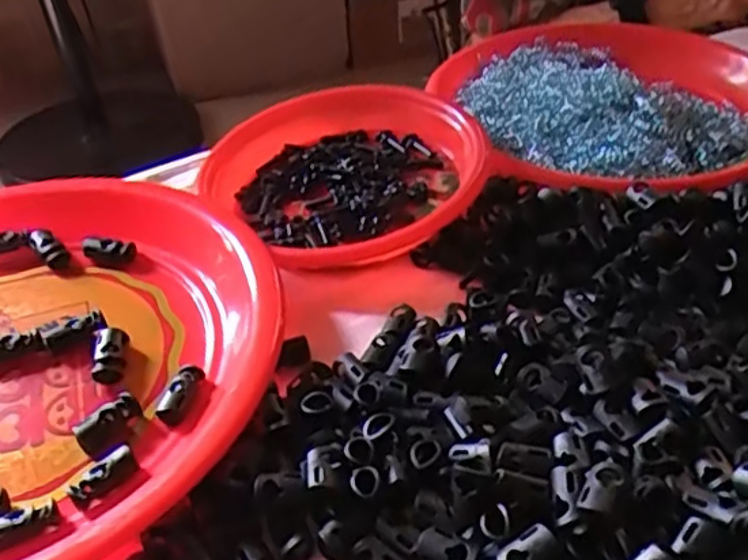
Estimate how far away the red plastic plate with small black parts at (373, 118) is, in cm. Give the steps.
Endpoints: (202, 195), (482, 130)
Actual size ≈ 17.0 cm
Size in pixels = √((482 - 202)² + (195 - 130)²) = 287 px
Focal length ≈ 750 px
Depth = focal length · actual size / size in pixels = 750 · 17.0 / 287 = 44.4 cm
